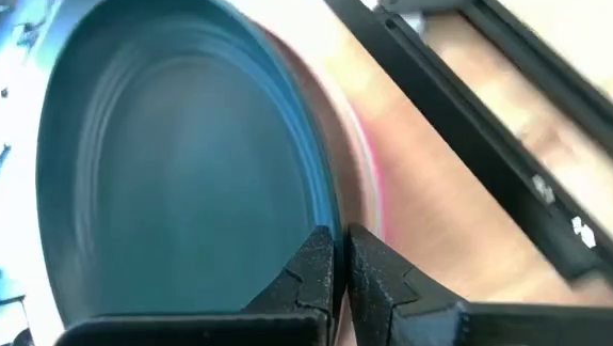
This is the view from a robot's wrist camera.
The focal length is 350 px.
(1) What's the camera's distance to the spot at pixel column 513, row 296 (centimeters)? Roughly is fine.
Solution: Roughly 14cm
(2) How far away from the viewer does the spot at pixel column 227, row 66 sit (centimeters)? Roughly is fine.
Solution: Roughly 15cm
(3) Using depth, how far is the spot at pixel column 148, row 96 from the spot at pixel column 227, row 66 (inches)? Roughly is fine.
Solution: Roughly 2in
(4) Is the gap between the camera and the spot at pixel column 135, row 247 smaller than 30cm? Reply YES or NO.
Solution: YES
